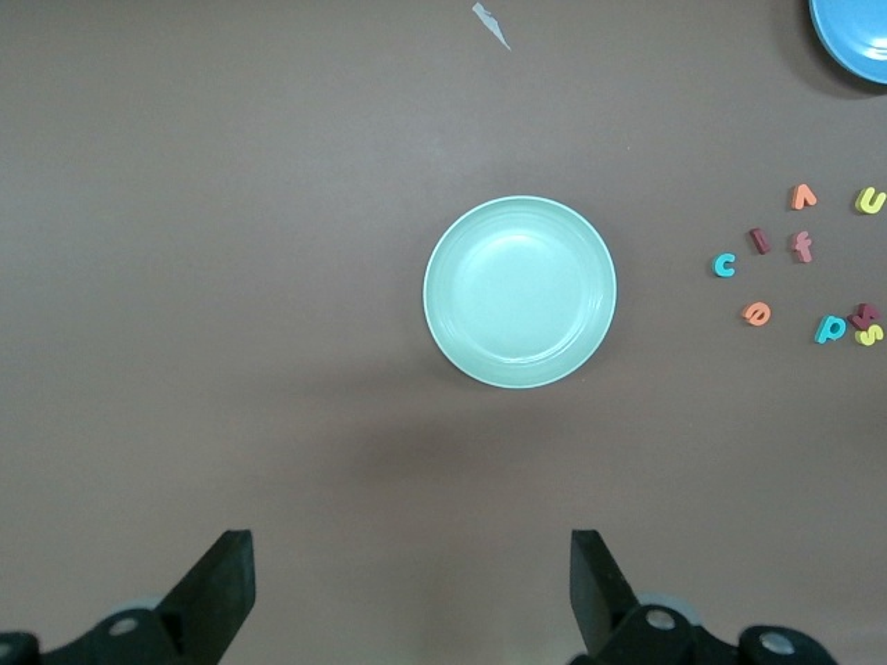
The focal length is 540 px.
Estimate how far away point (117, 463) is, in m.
0.60
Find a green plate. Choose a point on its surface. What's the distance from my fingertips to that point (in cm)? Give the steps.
Where the fingertips would meet: pixel (414, 541), depth ≈ 16.4 cm
Green plate: pixel (519, 294), depth ≈ 56.7 cm
Forward = object depth - fingertip depth = 56.7 - 16.4 = 40.3 cm
Right of the fingertips ≈ 8.5 cm
Down from the fingertips ≈ -10.9 cm
Straight-line distance = sqrt(forward^2 + right^2 + down^2) = sqrt(40.3^2 + 8.5^2 + (-10.9)^2) = 42.6 cm
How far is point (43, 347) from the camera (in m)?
0.57
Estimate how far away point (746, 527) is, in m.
0.62
